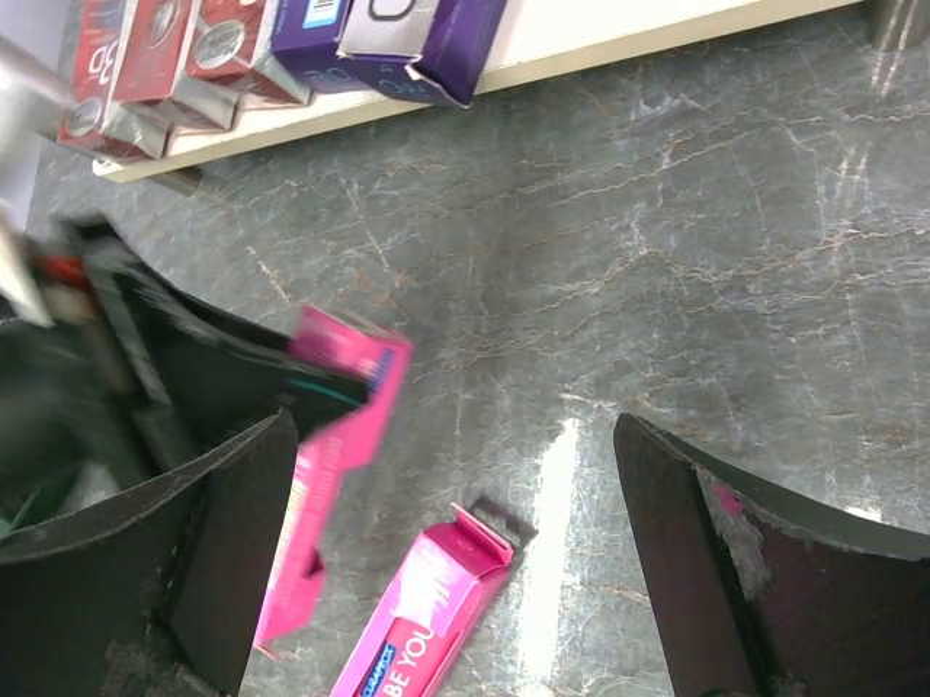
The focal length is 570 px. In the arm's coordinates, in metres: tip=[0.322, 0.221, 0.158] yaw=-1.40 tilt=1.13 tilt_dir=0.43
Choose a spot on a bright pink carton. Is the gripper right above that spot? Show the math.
Bright pink carton: pixel (454, 572)
Going straight down, the gripper lands at: (602, 443)
Error right in the picture ≈ -0.066 m
Error up in the picture ≈ -0.059 m
Picture right, in the arm's axes = (cos(yaw), sin(yaw)) = (cos(-1.40), sin(-1.40)) = (0.170, -0.985)
Picture up, in the arm's axes = (-sin(yaw), cos(yaw)) = (0.985, 0.170)
Move = error right · picture right + error up · picture up = -0.066 · (0.170, -0.985) + (-0.059) · (0.985, 0.170) = (-0.069, 0.055) m
New position = tip + move = (0.322, 0.221) + (-0.069, 0.055) = (0.253, 0.276) m
Distance to move = √((-0.069)² + 0.055²) = 0.088 m
Lined up (within 0.02 m)? 0.088 ≥ 0.02, so no
